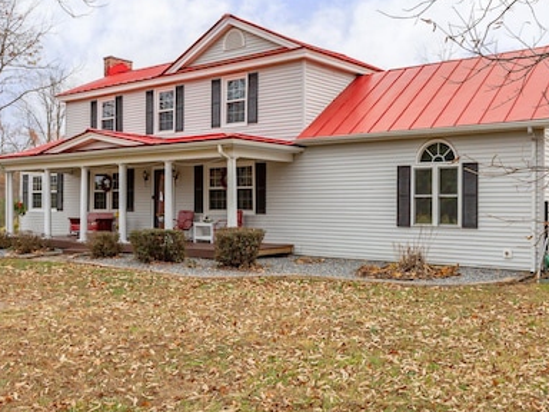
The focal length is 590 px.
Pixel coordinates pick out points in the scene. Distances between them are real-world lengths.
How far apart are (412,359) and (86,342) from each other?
12.3 ft

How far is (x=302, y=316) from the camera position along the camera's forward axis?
8274mm

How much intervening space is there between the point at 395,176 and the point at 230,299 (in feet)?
18.7

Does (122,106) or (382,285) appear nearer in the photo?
(382,285)

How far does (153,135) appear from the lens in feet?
62.2

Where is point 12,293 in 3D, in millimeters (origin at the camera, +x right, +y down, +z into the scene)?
(-4533, 1523, 10693)

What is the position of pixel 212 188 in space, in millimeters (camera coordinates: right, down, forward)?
(-1746, -511, 16971)

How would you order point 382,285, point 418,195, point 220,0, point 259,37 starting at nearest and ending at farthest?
point 220,0 → point 382,285 → point 418,195 → point 259,37

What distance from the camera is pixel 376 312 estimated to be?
28.0ft

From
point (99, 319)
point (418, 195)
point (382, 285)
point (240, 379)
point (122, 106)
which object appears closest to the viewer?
point (240, 379)

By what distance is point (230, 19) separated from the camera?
16927mm

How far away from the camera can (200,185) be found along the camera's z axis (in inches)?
675

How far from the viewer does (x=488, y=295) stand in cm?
982

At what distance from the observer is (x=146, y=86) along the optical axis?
19.1 metres

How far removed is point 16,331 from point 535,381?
6.14 m

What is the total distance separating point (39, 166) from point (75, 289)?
9.40 metres

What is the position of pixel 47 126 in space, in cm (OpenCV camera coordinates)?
(-1445, -510, 3913)

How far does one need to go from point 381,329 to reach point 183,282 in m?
5.20

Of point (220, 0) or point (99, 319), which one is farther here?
point (99, 319)

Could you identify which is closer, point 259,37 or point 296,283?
point 296,283

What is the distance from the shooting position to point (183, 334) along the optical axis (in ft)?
24.3

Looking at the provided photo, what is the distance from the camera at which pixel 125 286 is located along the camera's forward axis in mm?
11255

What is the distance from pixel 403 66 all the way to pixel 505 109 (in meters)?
4.66
